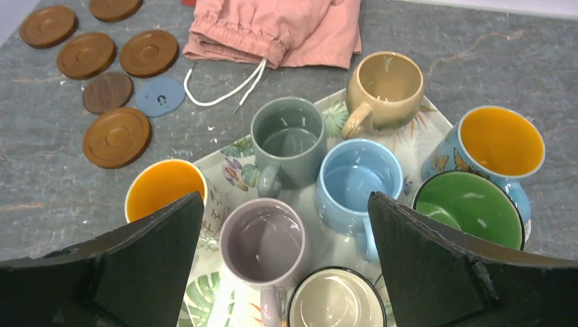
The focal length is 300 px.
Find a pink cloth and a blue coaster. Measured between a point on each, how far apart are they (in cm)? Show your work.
Pink cloth: pixel (300, 33), depth ~ 48.8 cm
Blue coaster: pixel (159, 95), depth ~ 50.7 cm
Difference across the image ~ 26.1 cm
Depth difference = 50.7 - 48.8 = 1.9 cm
Total distance = sqrt(difference across the image**2 + depth difference**2) = sqrt(26.1**2 + 1.9**2) = 26.2 cm
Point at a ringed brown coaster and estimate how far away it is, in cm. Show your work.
Position in the image: (119, 133)
Edges: (92, 163), (141, 114)
Apparent size = sqrt((141 - 92)**2 + (163 - 114)**2) = 69 px
True size ~ 10.7 cm
Distance from the camera = focal length * true size / apparent size = 300 * 10.7 / 69 = 46.5 cm
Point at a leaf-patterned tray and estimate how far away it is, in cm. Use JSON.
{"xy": [221, 302], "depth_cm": 36.3}
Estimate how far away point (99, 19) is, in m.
0.599
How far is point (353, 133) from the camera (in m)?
0.375
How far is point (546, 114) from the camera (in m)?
0.440
